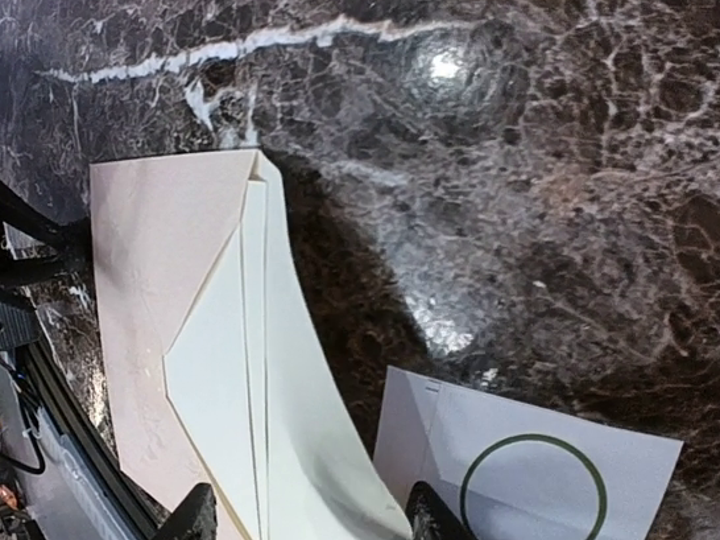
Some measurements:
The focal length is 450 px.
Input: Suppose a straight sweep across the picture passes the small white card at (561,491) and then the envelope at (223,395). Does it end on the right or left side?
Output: left
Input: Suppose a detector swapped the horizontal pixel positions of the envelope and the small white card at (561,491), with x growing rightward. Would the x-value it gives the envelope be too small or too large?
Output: too large
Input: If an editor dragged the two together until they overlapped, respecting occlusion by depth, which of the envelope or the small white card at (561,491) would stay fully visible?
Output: the small white card
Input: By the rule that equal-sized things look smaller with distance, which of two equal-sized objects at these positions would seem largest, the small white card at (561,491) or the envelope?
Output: the small white card
